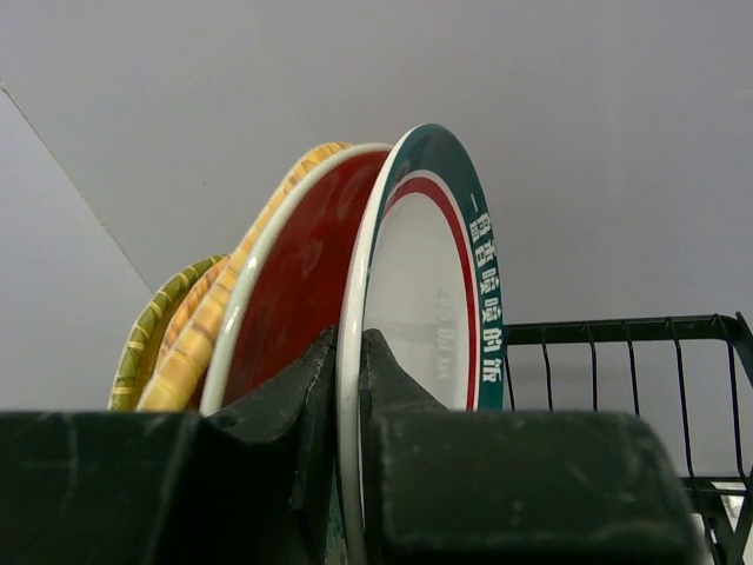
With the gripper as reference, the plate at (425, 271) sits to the right.
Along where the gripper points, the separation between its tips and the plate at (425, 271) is 2in.
